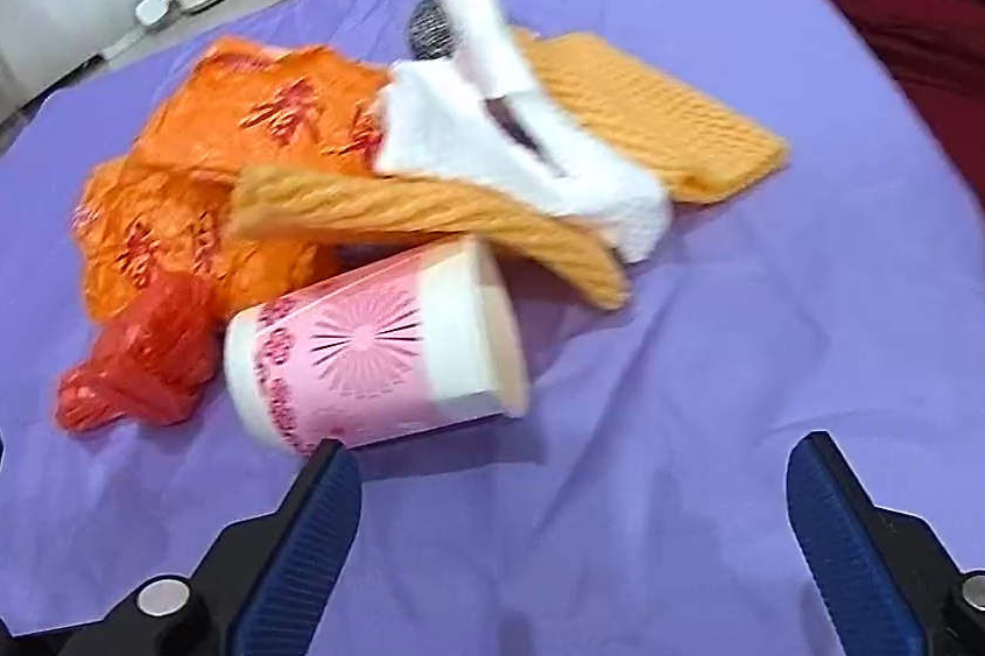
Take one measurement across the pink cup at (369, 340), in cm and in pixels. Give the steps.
True span ≈ 5.2 cm
Opposite edges: (354, 269), (390, 440)
Span in pixels = sqrt((390 - 354)^2 + (440 - 269)^2) = 175 px
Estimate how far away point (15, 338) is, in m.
0.307
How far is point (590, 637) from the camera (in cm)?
17.2
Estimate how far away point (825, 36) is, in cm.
36.5
